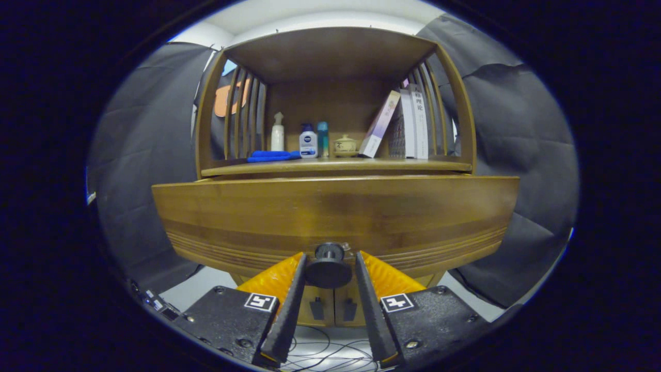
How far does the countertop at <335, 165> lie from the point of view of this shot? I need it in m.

0.237

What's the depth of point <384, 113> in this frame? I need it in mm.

385

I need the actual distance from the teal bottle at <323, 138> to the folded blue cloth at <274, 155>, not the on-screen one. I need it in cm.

18.2

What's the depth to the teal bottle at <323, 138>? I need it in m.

0.535

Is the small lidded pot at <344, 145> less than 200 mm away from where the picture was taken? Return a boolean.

false

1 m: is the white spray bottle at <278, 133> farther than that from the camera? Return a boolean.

false

